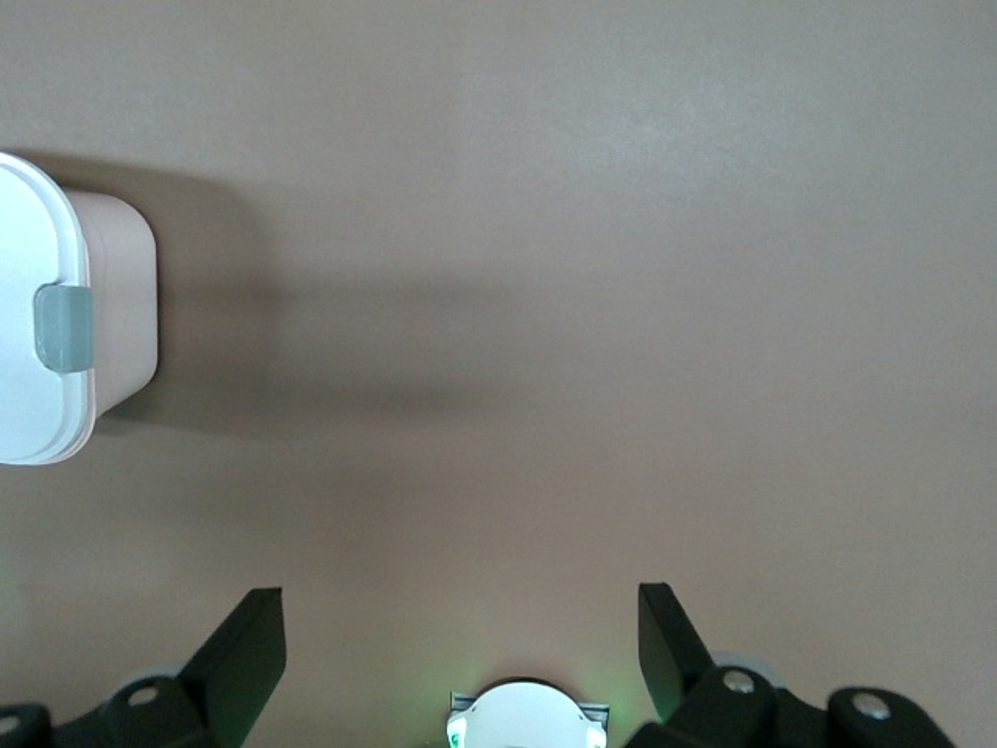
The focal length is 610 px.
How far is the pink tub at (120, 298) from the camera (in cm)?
49.8
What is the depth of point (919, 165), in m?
0.517
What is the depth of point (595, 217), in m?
0.548
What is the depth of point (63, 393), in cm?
45.5
